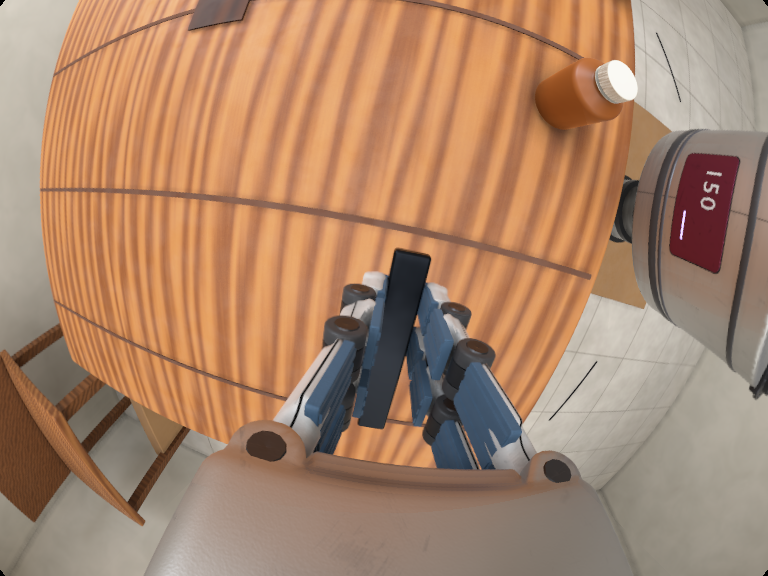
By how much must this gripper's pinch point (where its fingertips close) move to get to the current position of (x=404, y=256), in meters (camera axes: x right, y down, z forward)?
(0.003, -0.039, -0.002)

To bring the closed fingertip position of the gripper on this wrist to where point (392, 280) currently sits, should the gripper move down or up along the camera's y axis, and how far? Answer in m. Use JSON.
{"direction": "up", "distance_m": 0.027}

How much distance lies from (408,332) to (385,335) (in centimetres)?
1.3

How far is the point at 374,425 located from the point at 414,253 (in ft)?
0.411

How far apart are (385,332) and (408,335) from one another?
0.52 inches

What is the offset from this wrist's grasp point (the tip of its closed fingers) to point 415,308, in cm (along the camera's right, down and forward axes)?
(1.0, -1.2, 0.8)

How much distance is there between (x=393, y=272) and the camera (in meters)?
0.148

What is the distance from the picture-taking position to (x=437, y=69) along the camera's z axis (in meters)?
0.263

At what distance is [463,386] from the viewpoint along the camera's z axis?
90mm

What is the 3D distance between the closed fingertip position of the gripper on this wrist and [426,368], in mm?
26

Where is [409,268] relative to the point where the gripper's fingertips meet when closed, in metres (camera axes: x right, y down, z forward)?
(0.006, -0.033, 0.000)

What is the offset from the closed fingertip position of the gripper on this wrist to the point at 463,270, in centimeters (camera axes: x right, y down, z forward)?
(9.2, -4.5, 20.3)

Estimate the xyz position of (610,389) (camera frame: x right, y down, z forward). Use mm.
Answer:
(1534, 688, 1434)

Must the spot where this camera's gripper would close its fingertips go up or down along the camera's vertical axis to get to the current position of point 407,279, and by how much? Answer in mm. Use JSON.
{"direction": "up", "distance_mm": 28}

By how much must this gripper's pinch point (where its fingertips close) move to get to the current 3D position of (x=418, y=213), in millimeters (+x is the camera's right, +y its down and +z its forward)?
(33, -111, 180)

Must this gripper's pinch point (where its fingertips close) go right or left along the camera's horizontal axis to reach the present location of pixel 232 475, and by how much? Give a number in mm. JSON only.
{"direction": "left", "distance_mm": 32}

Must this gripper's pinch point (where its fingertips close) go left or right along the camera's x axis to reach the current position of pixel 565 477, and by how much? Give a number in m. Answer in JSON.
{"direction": "right", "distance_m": 0.033}

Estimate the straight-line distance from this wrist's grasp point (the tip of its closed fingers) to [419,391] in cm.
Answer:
3.7

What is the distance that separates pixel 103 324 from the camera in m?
0.423

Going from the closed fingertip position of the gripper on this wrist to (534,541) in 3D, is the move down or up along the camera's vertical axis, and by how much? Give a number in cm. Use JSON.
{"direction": "down", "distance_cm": 2.0}
